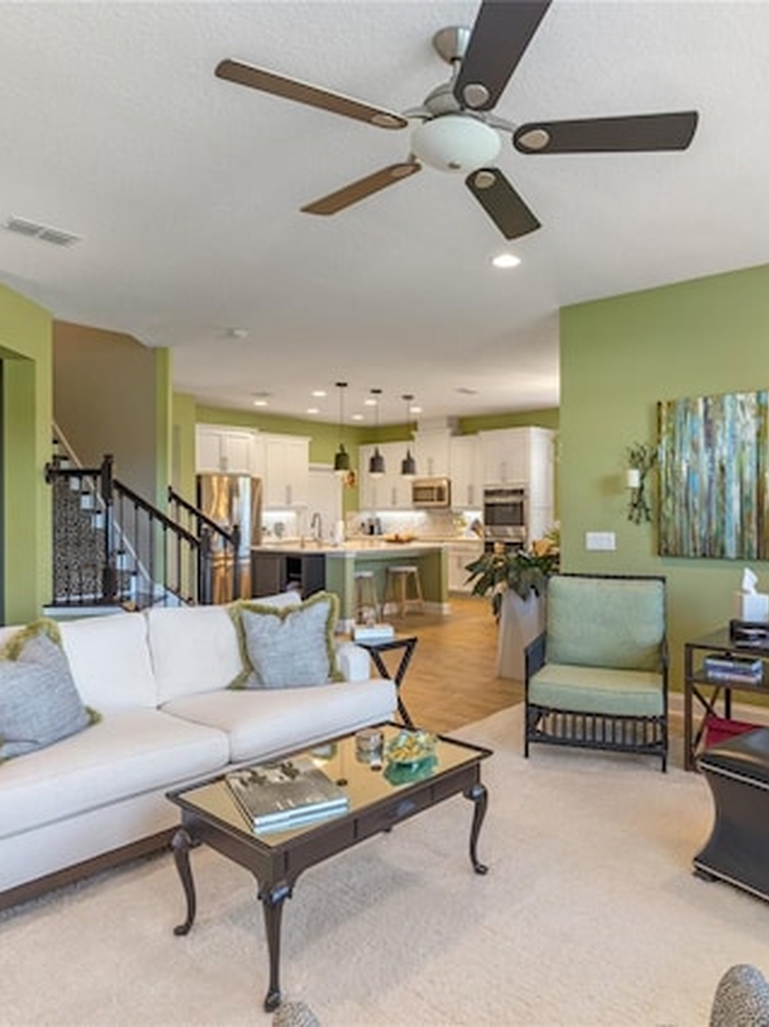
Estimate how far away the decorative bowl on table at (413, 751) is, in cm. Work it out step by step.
Edges: (384, 749), (436, 749)
Real span ≈ 19.0 cm
Span in the image = 436 - 384 = 52 px
Focal length ≈ 700 px
Distance = focal length × real span / span in the image = 700 × 19.0 / 52 = 255.8 cm
